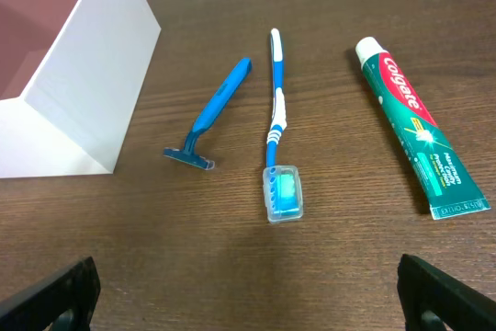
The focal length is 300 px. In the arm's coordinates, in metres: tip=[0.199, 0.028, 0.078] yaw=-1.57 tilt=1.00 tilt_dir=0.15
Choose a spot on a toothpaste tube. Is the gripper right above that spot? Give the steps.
Toothpaste tube: pixel (456, 199)
Spot straight below the gripper: (276, 306)
Gap right in the image ≈ 0.107 m
Gap up in the image ≈ 0.052 m
Image right, in the arm's axes = (cos(yaw), sin(yaw)) = (cos(-1.57), sin(-1.57)) = (0.001, -1.000)
Image up, in the arm's axes = (-sin(yaw), cos(yaw)) = (1.000, 0.001)
Move = gap right * image right + gap up * image up = 0.107 * (0.001, -1.000) + 0.052 * (1.000, 0.001) = (0.052, -0.107) m
Goal = tip + move = (0.199, 0.028) + (0.052, -0.107) = (0.251, -0.079) m
Distance to move = sqrt(0.052^2 + (-0.107)^2) = 0.119 m
Lined up (within 0.02 m)? 0.119 >= 0.02, so no
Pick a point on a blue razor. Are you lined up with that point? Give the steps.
Blue razor: pixel (185, 155)
Spot straight below the gripper: (276, 306)
Gap right in the image ≈ -0.064 m
Gap up in the image ≈ 0.107 m
Image right, in the arm's axes = (cos(yaw), sin(yaw)) = (cos(-1.57), sin(-1.57)) = (0.001, -1.000)
Image up, in the arm's axes = (-sin(yaw), cos(yaw)) = (1.000, 0.001)
Move = gap right * image right + gap up * image up = -0.064 * (0.001, -1.000) + 0.107 * (1.000, 0.001) = (0.107, 0.064) m
Goal = tip + move = (0.199, 0.028) + (0.107, 0.064) = (0.306, 0.092) m
Distance to move = sqrt(0.107^2 + 0.064^2) = 0.125 m
Lined up (within 0.02 m)? 0.125 >= 0.02, so no
